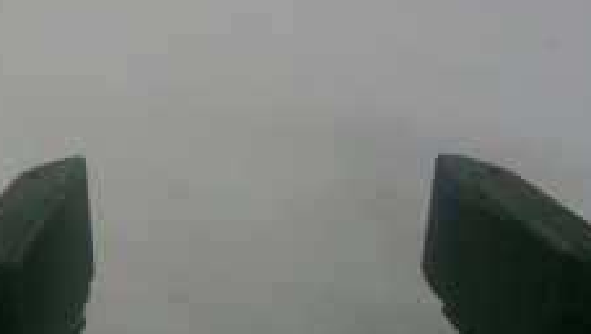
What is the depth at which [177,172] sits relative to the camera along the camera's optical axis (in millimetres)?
191

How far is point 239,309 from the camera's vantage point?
0.170m

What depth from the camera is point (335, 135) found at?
203 millimetres

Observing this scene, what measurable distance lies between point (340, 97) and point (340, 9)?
4.4cm

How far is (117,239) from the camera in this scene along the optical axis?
178 mm

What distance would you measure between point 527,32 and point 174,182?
5.79 inches

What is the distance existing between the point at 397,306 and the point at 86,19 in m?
0.163

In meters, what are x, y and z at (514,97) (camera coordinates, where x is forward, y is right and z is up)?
(0.216, 0.077, 0.025)

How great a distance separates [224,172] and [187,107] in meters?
0.031

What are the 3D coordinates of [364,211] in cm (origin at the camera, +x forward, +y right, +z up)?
(18.9, 2.2, -1.5)

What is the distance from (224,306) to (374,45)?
117 mm

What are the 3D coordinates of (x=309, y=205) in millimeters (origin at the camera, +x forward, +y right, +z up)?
(189, 4, -13)

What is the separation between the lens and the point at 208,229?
0.182m

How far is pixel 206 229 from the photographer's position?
18.2cm

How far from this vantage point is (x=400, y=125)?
0.679ft

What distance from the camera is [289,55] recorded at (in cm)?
22.0

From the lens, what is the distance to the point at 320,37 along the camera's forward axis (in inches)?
8.87

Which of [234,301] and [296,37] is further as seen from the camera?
[296,37]

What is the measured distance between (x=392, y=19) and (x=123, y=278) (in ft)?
0.473
